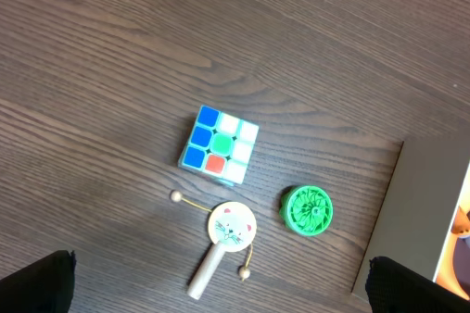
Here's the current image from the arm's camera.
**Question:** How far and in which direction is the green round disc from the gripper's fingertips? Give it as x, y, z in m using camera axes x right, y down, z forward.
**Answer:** (0.087, 0.018, 0.214)

